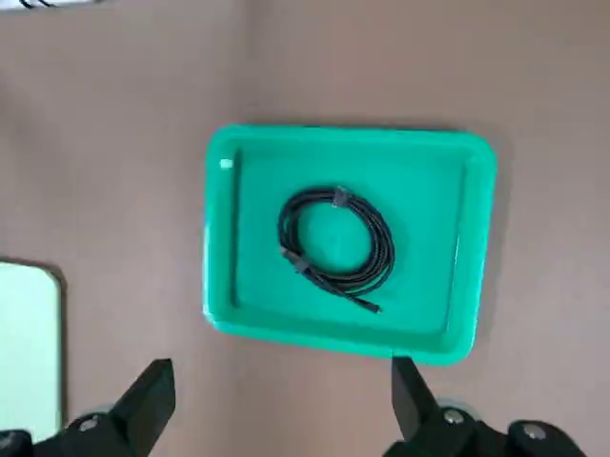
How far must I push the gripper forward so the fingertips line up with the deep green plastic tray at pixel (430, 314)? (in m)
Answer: Approx. 0.284 meters.
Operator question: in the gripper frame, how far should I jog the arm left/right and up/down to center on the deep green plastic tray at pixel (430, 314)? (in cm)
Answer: 15.8 centimeters to the right, 8.1 centimeters down.
